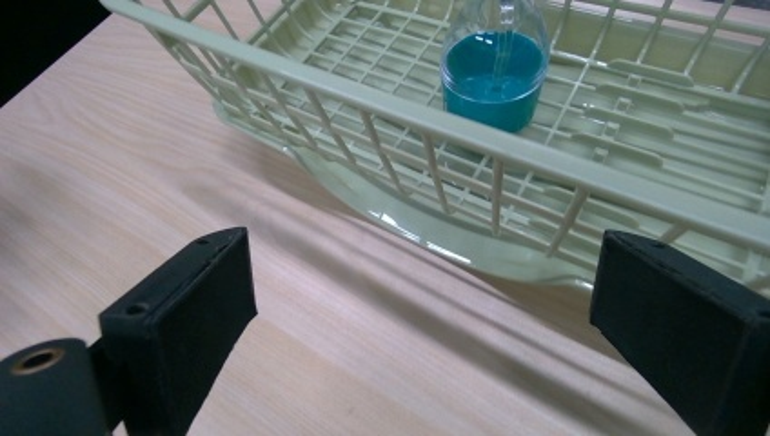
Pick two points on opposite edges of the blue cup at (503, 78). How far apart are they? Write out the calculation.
True span: about 6.0 cm
Opposite edges: (443, 61), (541, 90)
Span in pixels = sqrt((541 - 443)^2 + (90 - 61)^2) = 102 px
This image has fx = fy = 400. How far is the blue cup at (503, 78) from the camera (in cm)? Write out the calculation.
Distance from the camera = focal length * true span / span in pixels = 400 * 6.0 / 102 = 23.5 cm
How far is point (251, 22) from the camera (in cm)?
42.1
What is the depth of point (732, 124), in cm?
25.1
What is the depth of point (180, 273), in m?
0.073
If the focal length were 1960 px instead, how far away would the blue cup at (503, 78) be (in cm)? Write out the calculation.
Distance from the camera = focal length * true span / span in pixels = 1960 * 6.0 / 102 = 115.3 cm
